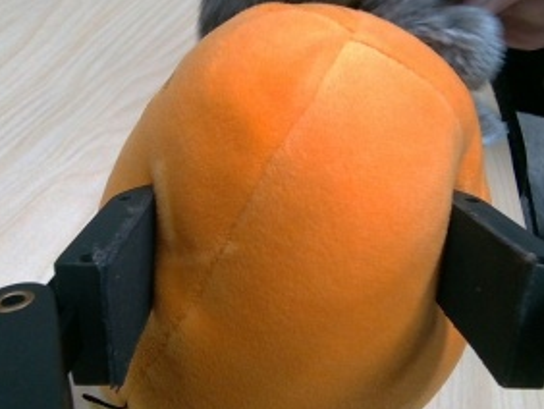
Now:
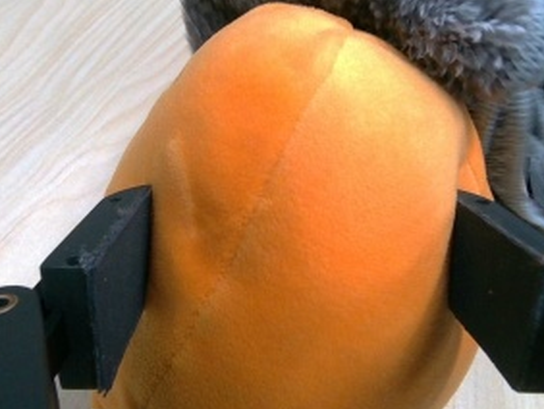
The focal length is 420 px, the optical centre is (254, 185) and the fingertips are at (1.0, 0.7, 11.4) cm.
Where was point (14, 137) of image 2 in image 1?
[35, 120]
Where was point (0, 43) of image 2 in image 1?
[23, 37]
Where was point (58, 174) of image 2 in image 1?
[76, 152]
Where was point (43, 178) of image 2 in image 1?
[61, 155]
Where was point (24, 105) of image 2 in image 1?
[43, 92]
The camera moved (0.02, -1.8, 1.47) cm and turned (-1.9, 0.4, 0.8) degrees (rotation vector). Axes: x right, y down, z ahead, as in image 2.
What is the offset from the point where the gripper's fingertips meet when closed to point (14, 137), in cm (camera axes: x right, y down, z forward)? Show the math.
Match in image 1: (35, 120)
Lens distortion: small
With the camera's turn undone = (35, 120) rotated by (1.9, -0.4, -0.8) degrees = (29, 109)
Parallax in y = 109 - 137 = -28 px
Pixels from centre = 109 - 185 = -76 px
Depth = (focal length · move down - pixels from centre · move ahead) / parallax = (420 · (-1.8) - (-76) · 1.47) / (-28) = (-756 - (-111.72)) / (-28) = -644.28 / (-28) = 23.0 cm
Right of the camera ≈ -13.3 cm
Down from the camera ≈ -2.6 cm
From the fingertips = (right, down, depth) - fingertips = (-13.3, -2.6, 23.0) - (1.0, 0.7, 11.4) = (-14.3, -3.3, 11.6) cm
Between the fingers? no
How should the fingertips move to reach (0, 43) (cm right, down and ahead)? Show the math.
Match in image 1: (23, 37)
Lens distortion: small
With the camera's turn undone = (23, 37) rotated by (1.9, -0.4, -0.8) degrees = (14, 24)
Parallax in y = 24 - 43 = -19 px
Pixels from centre = 24 - 185 = -161 px
Depth = (focal length · move down - pixels from centre · move ahead) / parallax = (420 · (-1.8) - (-161) · 1.47) / (-19) = (-756 - (-236.67)) / (-19) = -519.33 / (-19) = 27.3 cm
Right of the camera ≈ -16.7 cm
Down from the camera ≈ -9.3 cm
From the fingertips = (right, down, depth) - fingertips = (-16.7, -9.3, 27.3) - (1.0, 0.7, 11.4) = (-17.7, -10.0, 15.9) cm
Between the fingers? no
